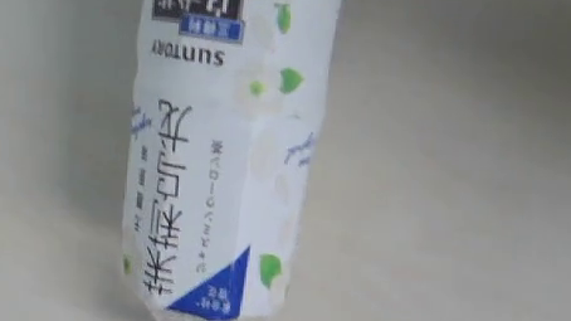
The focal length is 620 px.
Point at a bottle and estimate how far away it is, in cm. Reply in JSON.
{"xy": [239, 14], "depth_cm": 17.4}
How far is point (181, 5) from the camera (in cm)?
17.8
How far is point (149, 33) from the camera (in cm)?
19.0
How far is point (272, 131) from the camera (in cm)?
18.4
